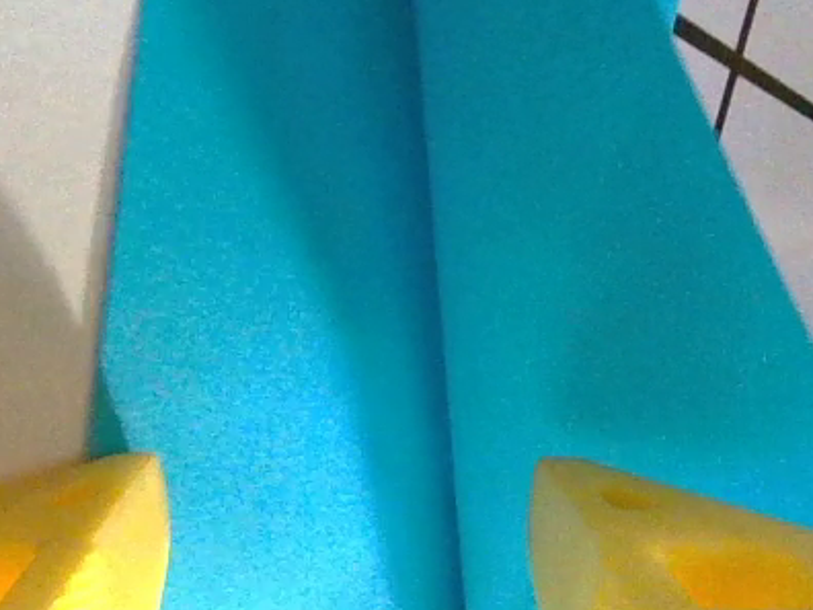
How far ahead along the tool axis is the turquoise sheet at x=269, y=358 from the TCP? About 0.6 inches along the axis.
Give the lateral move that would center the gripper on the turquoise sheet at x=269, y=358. Best guess: 0.4 inches to the left.
